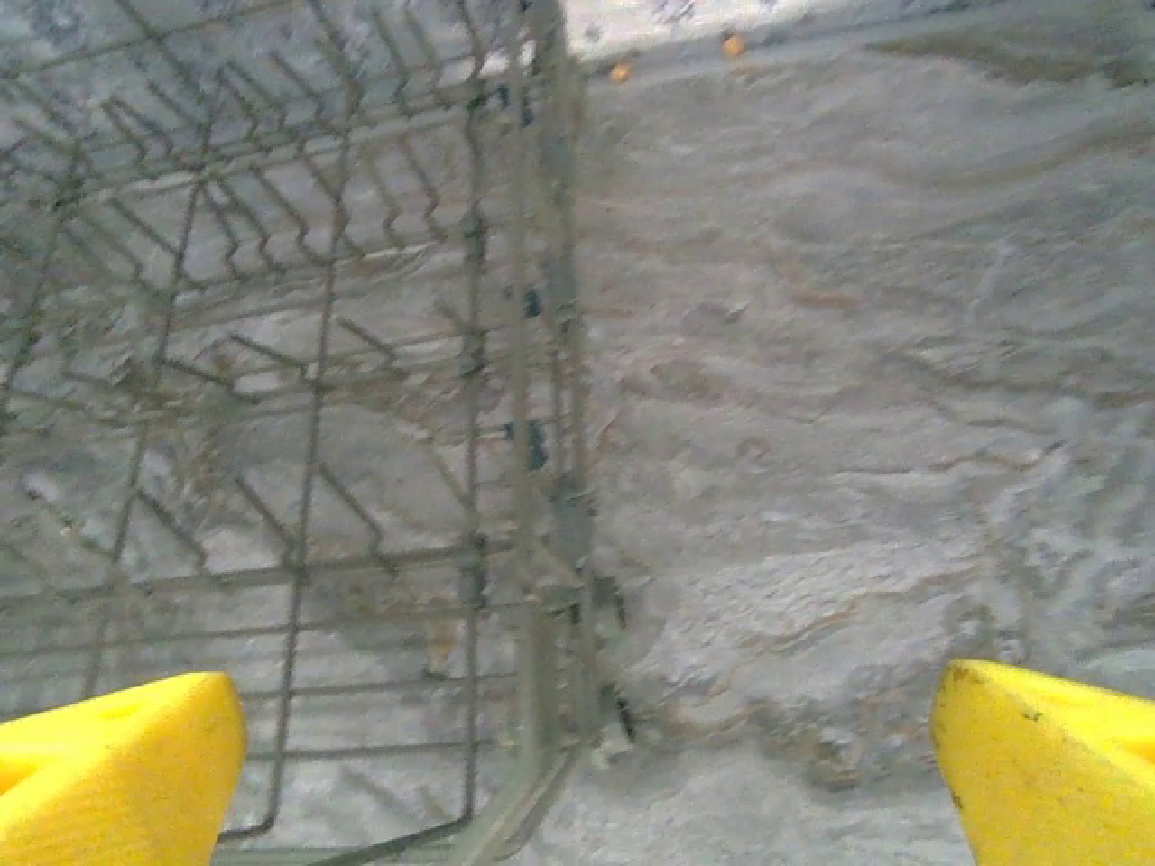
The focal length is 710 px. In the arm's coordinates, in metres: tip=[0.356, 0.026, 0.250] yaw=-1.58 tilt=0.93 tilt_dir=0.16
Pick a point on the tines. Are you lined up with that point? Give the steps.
Tines: pixel (356, 511)
Spot straight below the gripper: (708, 759)
Gap right in the picture ≈ -0.176 m
Gap up in the picture ≈ 0.126 m
Picture right, in the arm's axes = (cos(yaw), sin(yaw)) = (cos(-1.58), sin(-1.58)) = (-0.009, -1.000)
Picture up, in the arm's axes = (-sin(yaw), cos(yaw)) = (1.000, -0.009)
Move = gap right × picture right + gap up × picture up = -0.176 × (-0.009, -1.000) + 0.126 × (1.000, -0.009) = (0.128, 0.175) m
Goal = tip + move = (0.356, 0.026) + (0.128, 0.175) = (0.484, 0.201) m
Distance to move = √(0.128² + 0.175²) = 0.217 m
Lined up (within 0.02 m)? 0.217 ≥ 0.02, so no
